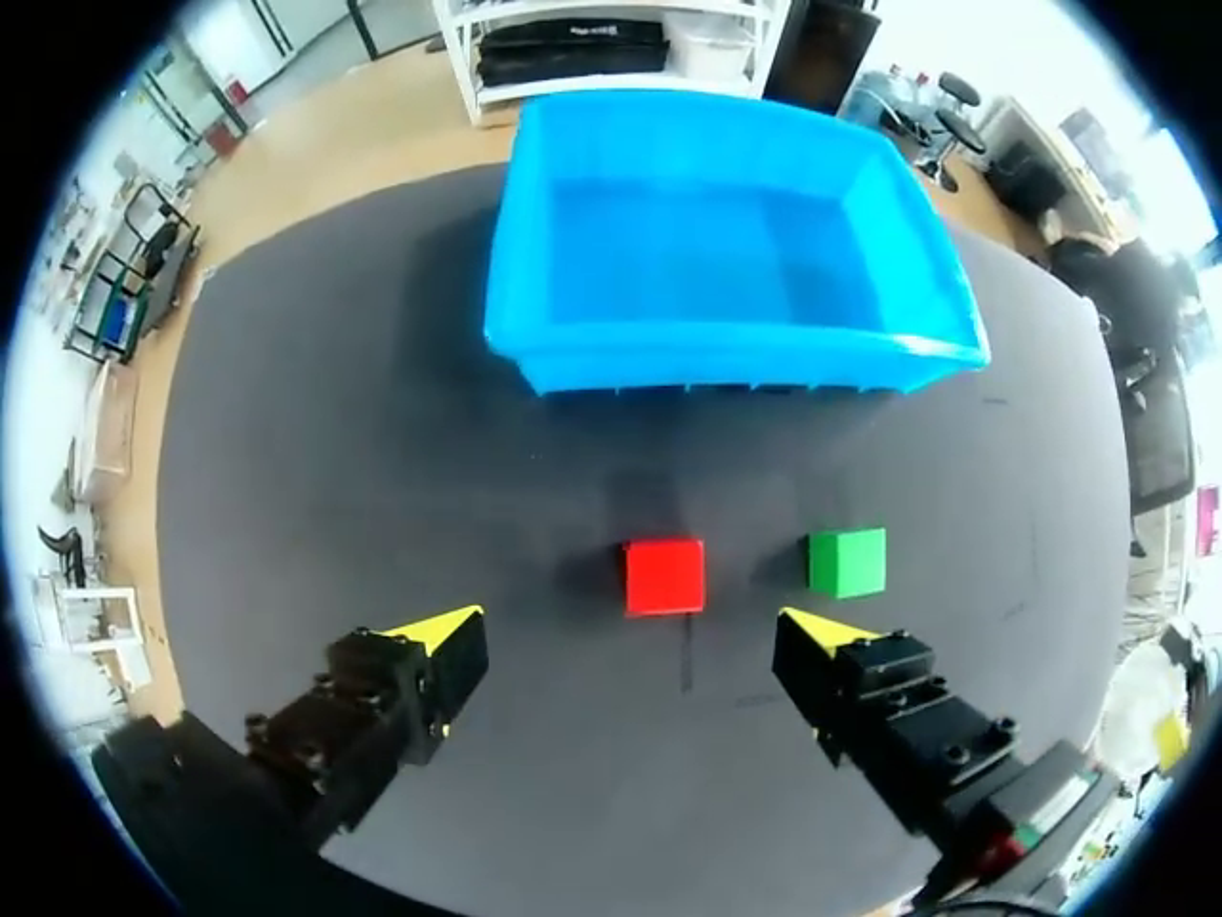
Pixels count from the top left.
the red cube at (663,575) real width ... 0.033 m
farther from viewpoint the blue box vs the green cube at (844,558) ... the green cube
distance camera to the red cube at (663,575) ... 0.157 m
